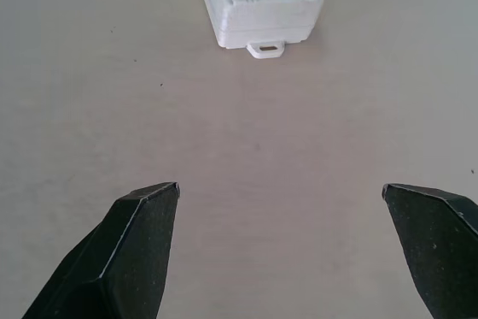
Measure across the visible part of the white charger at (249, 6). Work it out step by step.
Actual size ≈ 7.1 cm
Edge pixels: (206, 6), (321, 6)
Size in pixels = 321 − 206 = 115 px
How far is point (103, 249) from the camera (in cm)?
6.3
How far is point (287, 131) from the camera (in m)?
0.209
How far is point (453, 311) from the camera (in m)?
0.072
